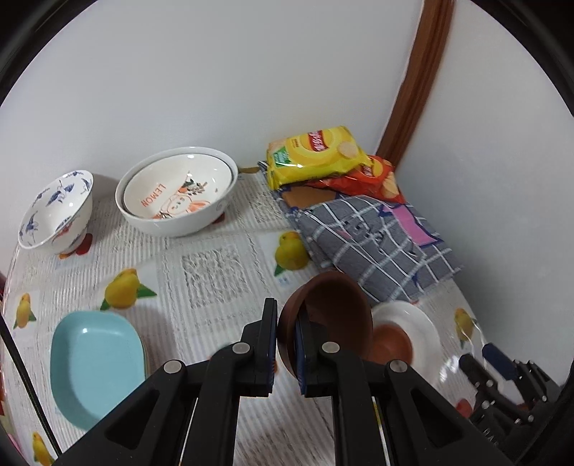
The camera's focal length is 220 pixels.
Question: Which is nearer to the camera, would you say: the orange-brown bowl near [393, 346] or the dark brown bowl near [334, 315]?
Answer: the dark brown bowl

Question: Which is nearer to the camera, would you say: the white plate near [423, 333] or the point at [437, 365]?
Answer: the point at [437, 365]

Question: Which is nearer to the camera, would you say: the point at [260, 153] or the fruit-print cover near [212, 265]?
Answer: the fruit-print cover near [212, 265]

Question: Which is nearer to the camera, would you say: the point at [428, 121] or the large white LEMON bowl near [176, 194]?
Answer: the large white LEMON bowl near [176, 194]

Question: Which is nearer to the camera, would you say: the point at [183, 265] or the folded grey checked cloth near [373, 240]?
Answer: the point at [183, 265]

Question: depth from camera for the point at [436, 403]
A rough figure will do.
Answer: 4 centimeters

